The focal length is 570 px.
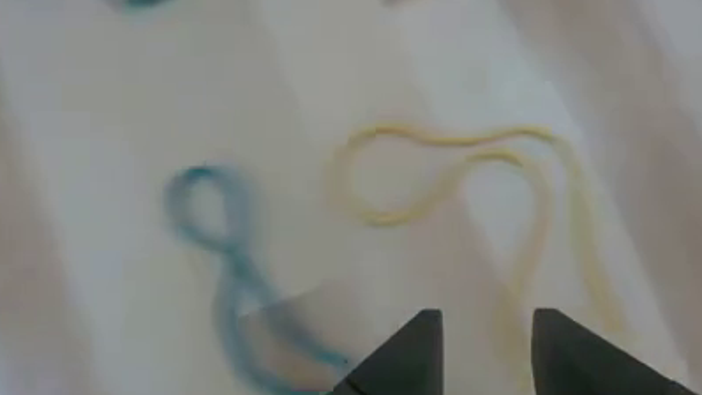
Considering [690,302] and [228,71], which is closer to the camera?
[690,302]

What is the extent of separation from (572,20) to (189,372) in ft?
0.582

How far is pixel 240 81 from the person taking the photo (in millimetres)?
211

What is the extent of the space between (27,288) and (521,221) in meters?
0.173

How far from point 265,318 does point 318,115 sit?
0.235 ft

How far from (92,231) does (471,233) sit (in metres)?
0.132

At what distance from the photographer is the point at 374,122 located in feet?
0.656

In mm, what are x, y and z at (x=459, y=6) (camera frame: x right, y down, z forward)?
(38, -66, 199)

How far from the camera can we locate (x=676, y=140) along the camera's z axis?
17.9 centimetres

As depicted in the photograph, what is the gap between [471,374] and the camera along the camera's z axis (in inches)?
7.18

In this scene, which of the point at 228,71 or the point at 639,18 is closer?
the point at 639,18

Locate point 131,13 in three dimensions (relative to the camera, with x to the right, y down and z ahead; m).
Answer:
(-0.077, -0.066, 0.223)

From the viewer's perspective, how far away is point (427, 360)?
3.21 inches

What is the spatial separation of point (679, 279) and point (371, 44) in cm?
13.1

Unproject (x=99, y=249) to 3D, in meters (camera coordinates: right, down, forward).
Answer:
(-0.086, 0.019, 0.213)

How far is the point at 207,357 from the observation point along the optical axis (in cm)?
20.1

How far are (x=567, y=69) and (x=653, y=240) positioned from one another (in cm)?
6.4

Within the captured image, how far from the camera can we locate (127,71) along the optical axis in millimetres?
220

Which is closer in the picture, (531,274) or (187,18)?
(531,274)

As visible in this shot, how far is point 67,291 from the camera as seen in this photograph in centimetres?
21.3

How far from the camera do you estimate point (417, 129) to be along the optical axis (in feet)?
0.645
